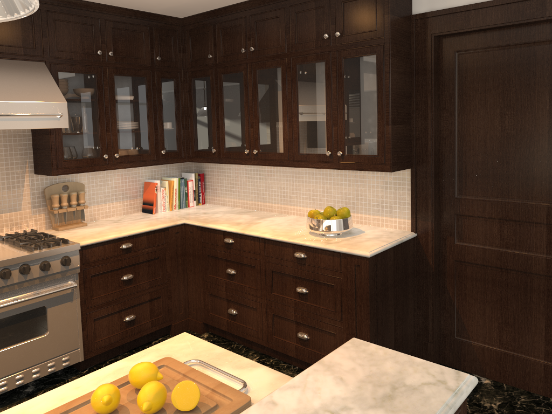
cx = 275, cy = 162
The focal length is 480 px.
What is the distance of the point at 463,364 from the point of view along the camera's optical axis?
10.3ft

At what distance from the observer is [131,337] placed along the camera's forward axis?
3.51 metres

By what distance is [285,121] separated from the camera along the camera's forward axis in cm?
346

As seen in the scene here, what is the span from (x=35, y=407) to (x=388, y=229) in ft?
8.02

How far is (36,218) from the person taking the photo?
3558 millimetres

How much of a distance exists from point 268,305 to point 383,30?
1.98m

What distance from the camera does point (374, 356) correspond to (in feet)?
3.79

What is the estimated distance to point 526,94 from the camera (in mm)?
2768

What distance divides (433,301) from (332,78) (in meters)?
1.62

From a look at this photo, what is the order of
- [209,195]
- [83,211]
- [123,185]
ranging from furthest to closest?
[209,195], [123,185], [83,211]

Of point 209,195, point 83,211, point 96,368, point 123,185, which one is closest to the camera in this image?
point 96,368

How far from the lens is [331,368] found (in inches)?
43.5

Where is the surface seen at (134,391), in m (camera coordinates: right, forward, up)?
(-0.39, 1.33, -0.64)

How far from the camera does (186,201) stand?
14.4 ft

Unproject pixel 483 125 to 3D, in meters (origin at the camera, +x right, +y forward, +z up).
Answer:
(1.28, 2.94, 0.22)

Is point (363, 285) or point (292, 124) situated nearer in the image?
point (363, 285)

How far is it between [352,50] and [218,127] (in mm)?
1387

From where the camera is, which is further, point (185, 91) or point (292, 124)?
point (185, 91)

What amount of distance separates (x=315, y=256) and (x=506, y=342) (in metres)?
1.30

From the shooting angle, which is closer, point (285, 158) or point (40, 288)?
point (40, 288)

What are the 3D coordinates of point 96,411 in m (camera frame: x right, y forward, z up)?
(-0.45, 1.20, -0.63)

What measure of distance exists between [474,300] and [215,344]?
6.20 feet

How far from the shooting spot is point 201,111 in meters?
4.07
